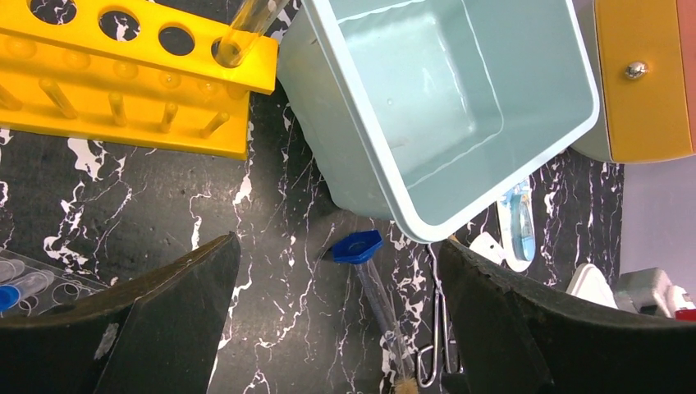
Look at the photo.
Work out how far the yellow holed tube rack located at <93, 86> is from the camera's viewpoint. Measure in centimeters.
Roughly 26.8 cm.
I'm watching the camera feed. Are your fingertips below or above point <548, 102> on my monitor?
Below.
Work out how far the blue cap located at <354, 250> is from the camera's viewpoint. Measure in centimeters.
Roughly 34.8 cm.
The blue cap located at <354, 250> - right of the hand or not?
Yes.
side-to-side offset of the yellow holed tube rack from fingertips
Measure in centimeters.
18.8 cm to the left.
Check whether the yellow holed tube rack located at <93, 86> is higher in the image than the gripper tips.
Yes.
